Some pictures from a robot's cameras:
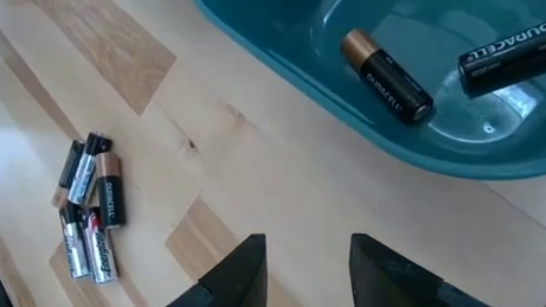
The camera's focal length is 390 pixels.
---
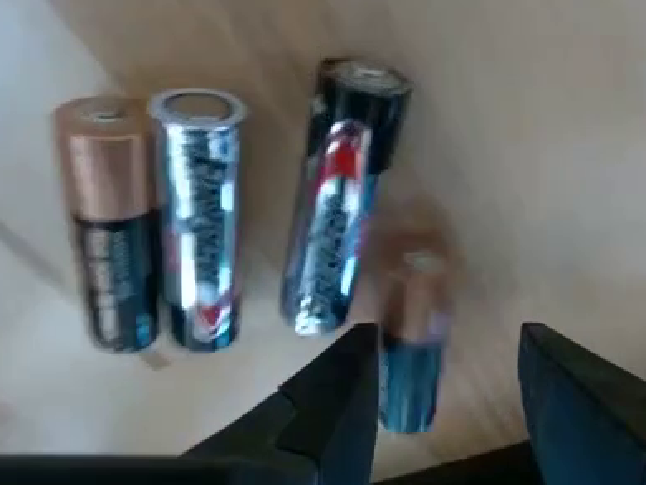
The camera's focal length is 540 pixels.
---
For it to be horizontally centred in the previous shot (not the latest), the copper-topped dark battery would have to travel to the left.
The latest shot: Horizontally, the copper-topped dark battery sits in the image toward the left.
